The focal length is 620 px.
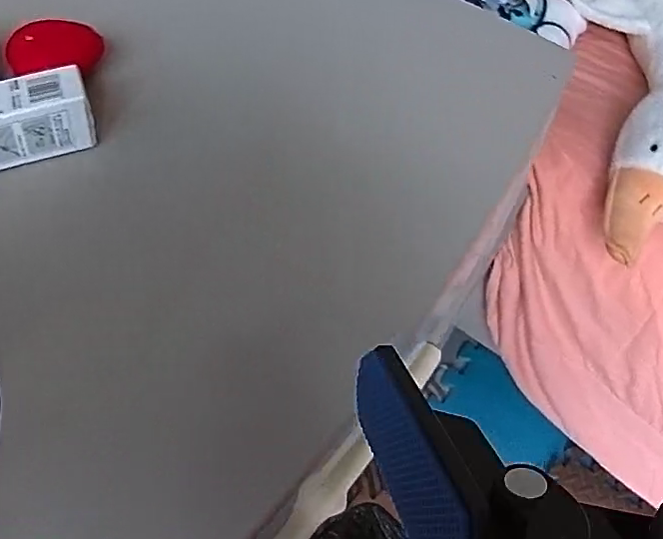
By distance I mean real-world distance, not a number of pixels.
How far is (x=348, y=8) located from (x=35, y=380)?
0.26 metres

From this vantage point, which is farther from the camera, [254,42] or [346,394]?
[254,42]

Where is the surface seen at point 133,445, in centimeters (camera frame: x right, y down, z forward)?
(-5.6, 5.3, 16.8)

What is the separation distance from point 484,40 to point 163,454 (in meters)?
0.28

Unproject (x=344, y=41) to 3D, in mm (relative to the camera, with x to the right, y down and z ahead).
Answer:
(10, -118, 307)

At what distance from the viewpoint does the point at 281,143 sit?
0.25m

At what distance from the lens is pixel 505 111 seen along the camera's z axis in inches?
11.46

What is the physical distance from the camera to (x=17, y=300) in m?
0.19

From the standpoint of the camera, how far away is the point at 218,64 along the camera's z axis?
0.923 ft

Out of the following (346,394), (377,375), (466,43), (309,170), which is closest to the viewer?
(377,375)

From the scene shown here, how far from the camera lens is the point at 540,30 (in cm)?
77.8

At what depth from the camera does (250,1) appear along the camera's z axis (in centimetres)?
32.3

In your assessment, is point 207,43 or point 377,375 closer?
point 377,375

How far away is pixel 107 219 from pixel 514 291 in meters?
0.71

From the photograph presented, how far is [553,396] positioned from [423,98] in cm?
74.9

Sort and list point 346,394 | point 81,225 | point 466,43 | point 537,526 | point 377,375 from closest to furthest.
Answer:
1. point 537,526
2. point 377,375
3. point 346,394
4. point 81,225
5. point 466,43

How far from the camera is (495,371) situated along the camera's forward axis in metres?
1.07

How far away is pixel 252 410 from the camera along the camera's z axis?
0.596 ft

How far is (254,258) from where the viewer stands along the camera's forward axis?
216mm

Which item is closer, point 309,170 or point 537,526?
point 537,526

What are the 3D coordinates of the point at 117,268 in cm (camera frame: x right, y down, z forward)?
(-7.4, 0.0, 20.3)

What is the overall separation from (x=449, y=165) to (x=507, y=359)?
2.305 ft

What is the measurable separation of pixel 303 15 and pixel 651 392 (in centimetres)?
74.6
